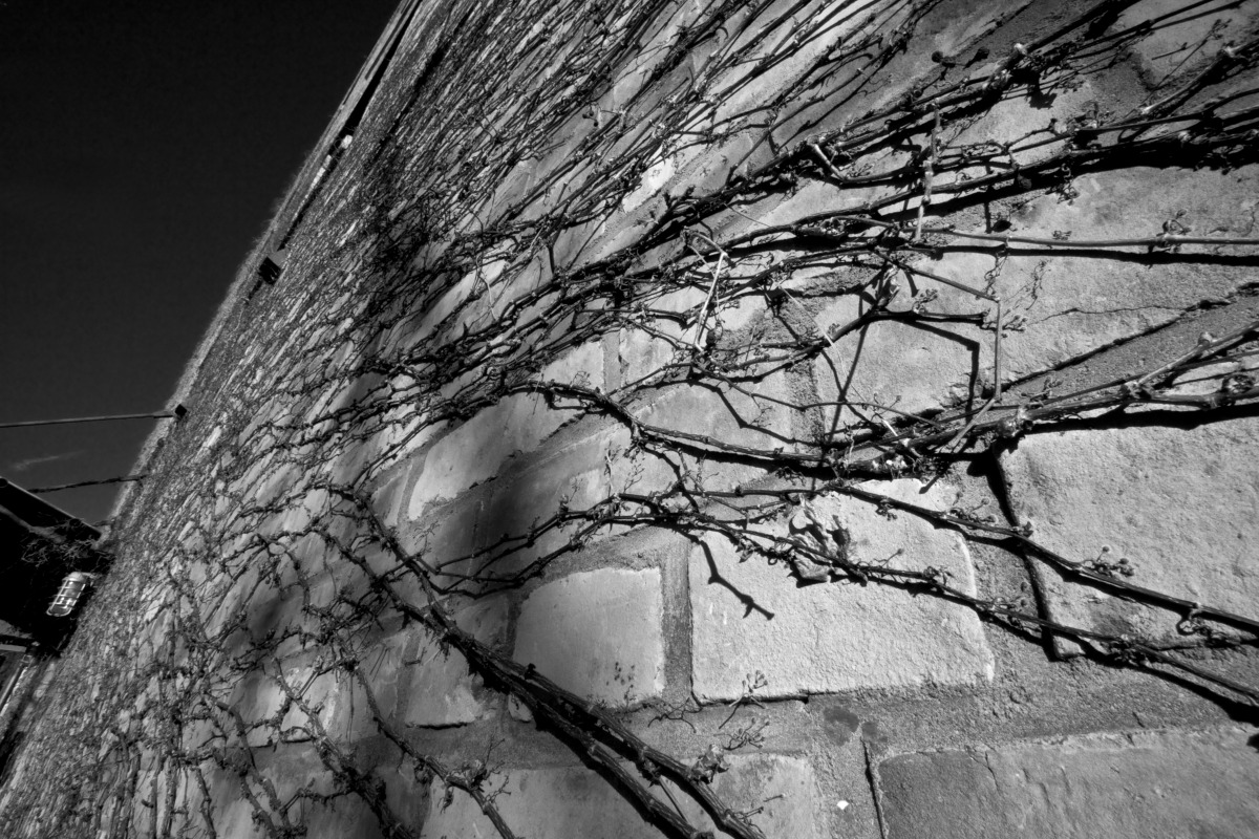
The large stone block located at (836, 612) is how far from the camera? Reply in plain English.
Its depth is about 51.9 cm.
